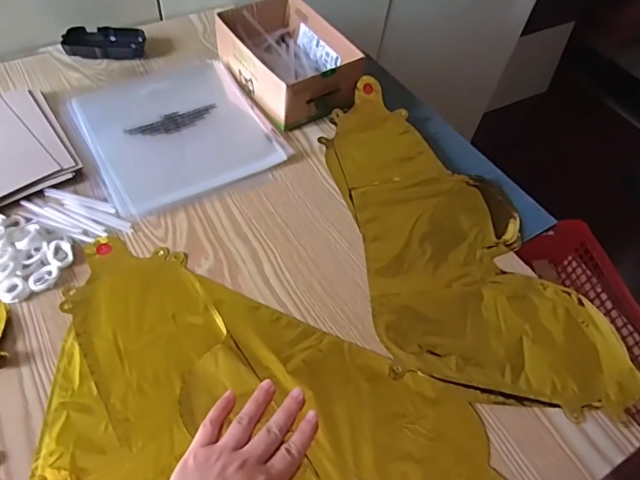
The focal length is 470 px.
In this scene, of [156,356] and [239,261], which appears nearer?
[156,356]

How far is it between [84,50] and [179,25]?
16.2 cm

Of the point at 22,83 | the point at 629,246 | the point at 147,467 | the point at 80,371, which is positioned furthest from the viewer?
the point at 629,246

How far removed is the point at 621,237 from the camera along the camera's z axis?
192.6 centimetres

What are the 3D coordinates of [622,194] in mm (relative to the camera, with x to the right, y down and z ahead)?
(1164, -175, 1896)

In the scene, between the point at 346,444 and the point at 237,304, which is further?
the point at 237,304

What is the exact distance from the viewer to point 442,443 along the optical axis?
40.4 cm

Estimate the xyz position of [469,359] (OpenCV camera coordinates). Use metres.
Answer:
(0.139, 0.112, 0.449)

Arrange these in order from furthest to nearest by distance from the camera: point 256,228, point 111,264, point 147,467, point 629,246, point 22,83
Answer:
point 629,246 > point 22,83 > point 256,228 > point 111,264 > point 147,467

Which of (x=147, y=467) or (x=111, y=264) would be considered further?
(x=111, y=264)

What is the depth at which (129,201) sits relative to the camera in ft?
1.703

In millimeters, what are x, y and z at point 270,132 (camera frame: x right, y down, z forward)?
(-63, -136, 601)

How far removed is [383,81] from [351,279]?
0.354 m

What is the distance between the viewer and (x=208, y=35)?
0.740 meters

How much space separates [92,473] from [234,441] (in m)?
0.113

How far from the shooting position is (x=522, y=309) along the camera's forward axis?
1.596ft

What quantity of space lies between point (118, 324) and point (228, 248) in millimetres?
133

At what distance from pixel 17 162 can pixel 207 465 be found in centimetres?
41.4

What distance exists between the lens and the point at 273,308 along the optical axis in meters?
0.463

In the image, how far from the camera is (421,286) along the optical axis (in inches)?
19.38

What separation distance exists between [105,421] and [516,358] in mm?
371

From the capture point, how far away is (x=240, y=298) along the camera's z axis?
46.5cm

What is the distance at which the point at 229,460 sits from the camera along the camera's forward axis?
1.162 ft
